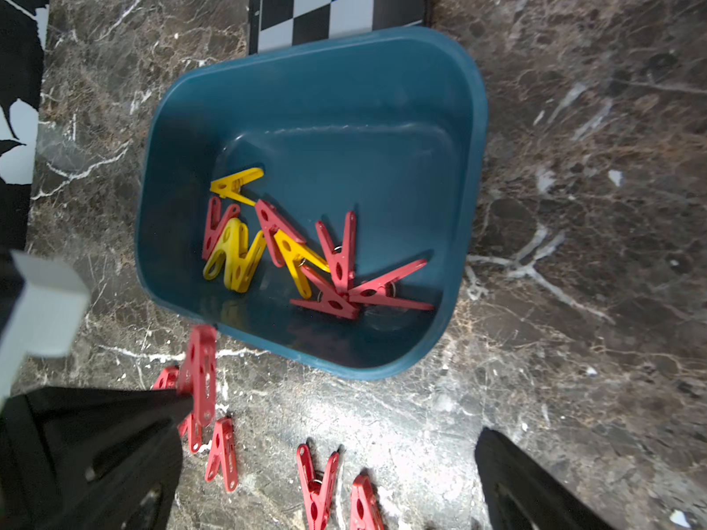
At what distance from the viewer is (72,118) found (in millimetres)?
409

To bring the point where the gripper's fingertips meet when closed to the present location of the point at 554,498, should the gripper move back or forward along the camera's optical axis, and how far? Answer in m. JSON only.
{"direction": "back", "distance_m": 0.024}

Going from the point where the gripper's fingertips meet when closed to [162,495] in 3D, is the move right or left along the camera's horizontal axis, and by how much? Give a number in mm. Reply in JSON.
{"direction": "left", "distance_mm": 46}

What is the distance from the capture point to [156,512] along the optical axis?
0.08 meters

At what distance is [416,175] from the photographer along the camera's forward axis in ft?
0.68

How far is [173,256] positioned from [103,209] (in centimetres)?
21.2

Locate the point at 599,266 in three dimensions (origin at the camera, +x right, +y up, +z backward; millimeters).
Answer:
(130, -1, -172)

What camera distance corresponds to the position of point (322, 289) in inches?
8.57

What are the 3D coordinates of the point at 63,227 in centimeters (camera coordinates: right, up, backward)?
(-43.2, 5.2, -40.4)

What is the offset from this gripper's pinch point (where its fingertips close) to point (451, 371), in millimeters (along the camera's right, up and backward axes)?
(70, -11, -103)

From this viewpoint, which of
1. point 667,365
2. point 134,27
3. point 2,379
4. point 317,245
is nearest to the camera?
point 2,379

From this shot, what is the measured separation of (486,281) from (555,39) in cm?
13.5

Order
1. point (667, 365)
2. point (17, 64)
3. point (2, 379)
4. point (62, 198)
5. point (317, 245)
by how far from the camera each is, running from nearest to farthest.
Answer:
1. point (2, 379)
2. point (667, 365)
3. point (317, 245)
4. point (62, 198)
5. point (17, 64)

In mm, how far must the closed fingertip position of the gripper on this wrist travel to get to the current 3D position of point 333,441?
149

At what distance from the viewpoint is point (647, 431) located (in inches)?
6.33

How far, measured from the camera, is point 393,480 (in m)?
0.20

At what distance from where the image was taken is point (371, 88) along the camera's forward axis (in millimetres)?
189

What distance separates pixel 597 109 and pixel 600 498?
193 mm

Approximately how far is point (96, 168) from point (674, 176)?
55.7 cm

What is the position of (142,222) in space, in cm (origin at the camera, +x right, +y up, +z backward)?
(-17.2, 3.2, -22.7)

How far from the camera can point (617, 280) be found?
0.17m

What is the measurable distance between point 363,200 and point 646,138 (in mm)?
153

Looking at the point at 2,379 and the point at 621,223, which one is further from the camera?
the point at 621,223

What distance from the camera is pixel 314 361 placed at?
0.517 feet

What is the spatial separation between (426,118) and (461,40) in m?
0.05

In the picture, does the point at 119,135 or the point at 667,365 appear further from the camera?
the point at 119,135
